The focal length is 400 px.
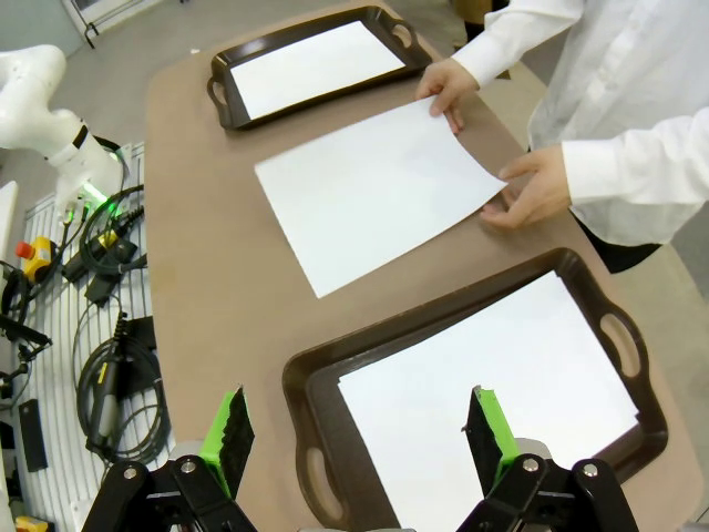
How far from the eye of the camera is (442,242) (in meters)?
0.507

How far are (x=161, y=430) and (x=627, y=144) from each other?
776 millimetres

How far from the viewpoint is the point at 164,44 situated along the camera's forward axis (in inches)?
99.37

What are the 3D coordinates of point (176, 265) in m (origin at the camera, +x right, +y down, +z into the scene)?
(-0.263, -0.017, 0.546)

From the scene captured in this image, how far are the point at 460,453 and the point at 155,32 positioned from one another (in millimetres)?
3724

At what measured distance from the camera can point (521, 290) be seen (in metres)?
0.459

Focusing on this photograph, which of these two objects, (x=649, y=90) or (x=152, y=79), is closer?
(x=649, y=90)

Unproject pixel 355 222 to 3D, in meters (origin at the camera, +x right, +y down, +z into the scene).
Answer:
(-0.002, -0.074, 0.537)

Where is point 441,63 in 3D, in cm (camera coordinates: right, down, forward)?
(12.9, -32.3, 53.9)

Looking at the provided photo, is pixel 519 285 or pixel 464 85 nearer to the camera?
pixel 519 285

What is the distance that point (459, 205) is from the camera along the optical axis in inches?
20.79

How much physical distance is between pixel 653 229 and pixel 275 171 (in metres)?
0.628

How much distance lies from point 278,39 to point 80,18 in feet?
12.786

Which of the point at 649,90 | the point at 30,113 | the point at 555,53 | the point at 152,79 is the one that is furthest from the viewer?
the point at 555,53

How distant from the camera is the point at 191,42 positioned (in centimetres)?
245.0

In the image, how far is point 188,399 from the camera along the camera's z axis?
0.458 meters

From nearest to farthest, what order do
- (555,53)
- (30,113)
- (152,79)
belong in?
(30,113) < (152,79) < (555,53)

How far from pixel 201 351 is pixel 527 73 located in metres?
2.178

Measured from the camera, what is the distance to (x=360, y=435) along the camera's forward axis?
1.355ft

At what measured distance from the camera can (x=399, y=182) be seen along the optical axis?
1.825 feet

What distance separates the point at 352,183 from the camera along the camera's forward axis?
1.855 feet

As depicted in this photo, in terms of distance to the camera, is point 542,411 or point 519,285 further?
point 519,285

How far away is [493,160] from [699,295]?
1480 mm
